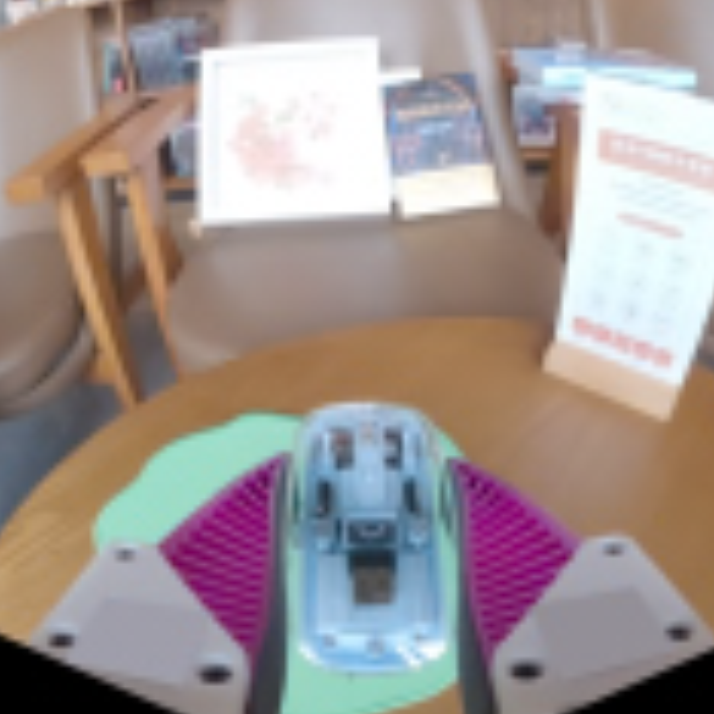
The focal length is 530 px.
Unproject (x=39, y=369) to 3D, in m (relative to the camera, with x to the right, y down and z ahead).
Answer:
(-0.443, 0.036, 0.655)

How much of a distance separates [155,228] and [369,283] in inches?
12.70

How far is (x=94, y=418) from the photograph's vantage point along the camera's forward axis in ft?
3.72

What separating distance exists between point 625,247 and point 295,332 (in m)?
0.38

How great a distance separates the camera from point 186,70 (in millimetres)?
1576

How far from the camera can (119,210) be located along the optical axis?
0.84m

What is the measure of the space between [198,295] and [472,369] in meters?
0.40

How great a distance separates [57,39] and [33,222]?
1.183 feet

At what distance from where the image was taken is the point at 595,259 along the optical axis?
324 mm

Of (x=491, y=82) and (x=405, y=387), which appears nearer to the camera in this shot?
(x=405, y=387)

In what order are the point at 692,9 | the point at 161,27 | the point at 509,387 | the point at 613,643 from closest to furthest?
1. the point at 613,643
2. the point at 509,387
3. the point at 692,9
4. the point at 161,27

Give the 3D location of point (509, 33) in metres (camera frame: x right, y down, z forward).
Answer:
(0.589, -1.215, 1.710)

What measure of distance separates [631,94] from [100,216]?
81.9 centimetres

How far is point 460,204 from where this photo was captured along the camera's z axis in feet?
2.53

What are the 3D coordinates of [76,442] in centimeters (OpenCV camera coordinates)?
(-62.6, 21.6, 107.7)

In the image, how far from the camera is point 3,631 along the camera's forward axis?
0.801 feet

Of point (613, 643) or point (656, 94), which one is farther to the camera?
point (656, 94)

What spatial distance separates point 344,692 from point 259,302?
1.602ft

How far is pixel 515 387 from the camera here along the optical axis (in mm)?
378

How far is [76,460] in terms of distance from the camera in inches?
13.91

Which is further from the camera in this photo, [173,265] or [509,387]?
[173,265]

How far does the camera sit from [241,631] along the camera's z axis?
85 mm

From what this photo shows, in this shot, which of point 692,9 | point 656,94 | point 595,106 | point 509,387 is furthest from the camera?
point 692,9
